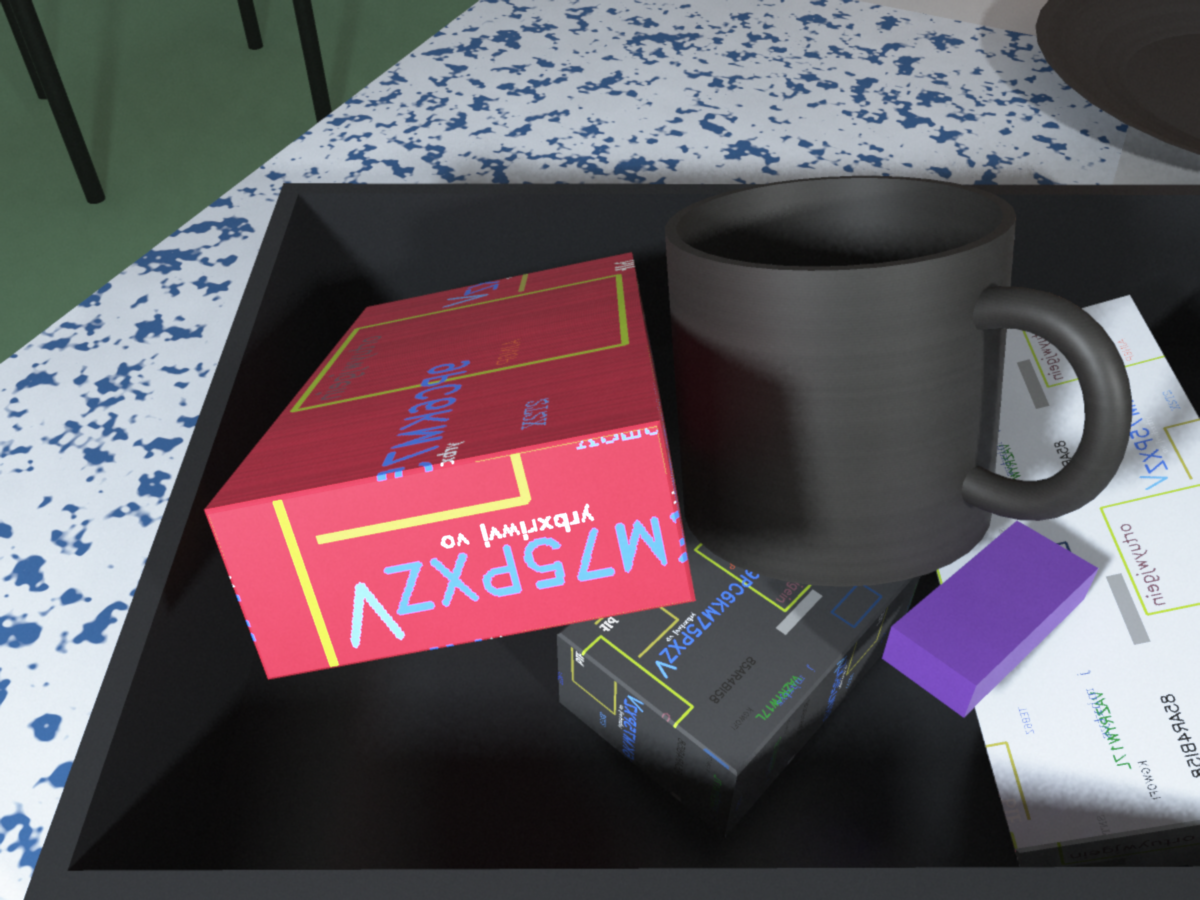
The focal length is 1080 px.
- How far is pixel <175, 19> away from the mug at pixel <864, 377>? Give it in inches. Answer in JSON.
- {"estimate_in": 88}
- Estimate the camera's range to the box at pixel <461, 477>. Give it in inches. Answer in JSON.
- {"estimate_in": 8}
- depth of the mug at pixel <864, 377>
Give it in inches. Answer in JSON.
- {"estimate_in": 10}
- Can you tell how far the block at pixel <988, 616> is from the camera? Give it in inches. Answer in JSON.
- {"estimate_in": 11}
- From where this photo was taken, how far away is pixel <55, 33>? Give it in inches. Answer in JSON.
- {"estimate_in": 82}
